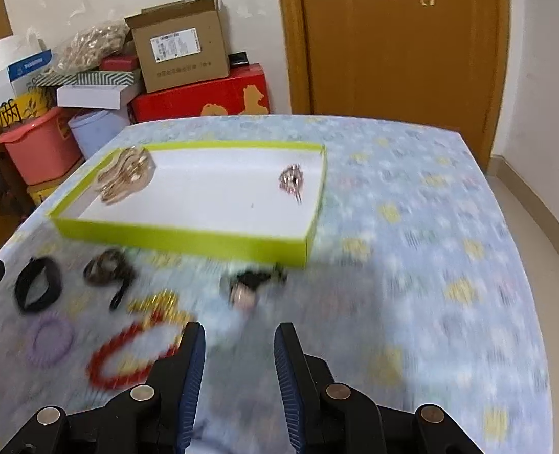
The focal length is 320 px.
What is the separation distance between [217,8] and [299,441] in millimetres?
913

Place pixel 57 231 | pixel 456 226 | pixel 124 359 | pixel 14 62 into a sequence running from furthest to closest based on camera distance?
pixel 14 62
pixel 57 231
pixel 456 226
pixel 124 359

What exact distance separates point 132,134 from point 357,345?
0.50m

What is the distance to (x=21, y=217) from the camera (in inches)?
29.85

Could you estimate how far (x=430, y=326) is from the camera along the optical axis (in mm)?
195

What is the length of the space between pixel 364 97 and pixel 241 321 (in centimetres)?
100.9

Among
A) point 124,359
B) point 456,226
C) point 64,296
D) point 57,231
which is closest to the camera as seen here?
point 124,359

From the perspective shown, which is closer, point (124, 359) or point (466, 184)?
point (124, 359)

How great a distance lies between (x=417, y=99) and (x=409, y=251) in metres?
1.01

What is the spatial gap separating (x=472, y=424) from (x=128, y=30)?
0.99 m

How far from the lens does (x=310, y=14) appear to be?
80.8cm

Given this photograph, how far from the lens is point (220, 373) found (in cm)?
17.9

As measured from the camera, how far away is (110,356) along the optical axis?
18.7cm

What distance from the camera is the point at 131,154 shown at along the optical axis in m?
0.35

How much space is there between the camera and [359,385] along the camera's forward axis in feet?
0.56

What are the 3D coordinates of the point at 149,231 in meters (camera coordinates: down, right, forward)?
(0.003, -0.109, 0.247)

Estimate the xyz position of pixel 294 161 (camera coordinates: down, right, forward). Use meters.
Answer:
(-0.072, 0.017, 0.342)

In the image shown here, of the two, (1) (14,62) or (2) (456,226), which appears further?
(1) (14,62)

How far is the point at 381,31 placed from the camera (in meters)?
0.85

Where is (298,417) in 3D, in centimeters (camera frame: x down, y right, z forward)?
(4.9, 0.6, 7.0)

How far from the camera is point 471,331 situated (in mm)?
187

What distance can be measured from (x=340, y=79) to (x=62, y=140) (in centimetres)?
90.9

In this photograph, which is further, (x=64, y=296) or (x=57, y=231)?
(x=57, y=231)
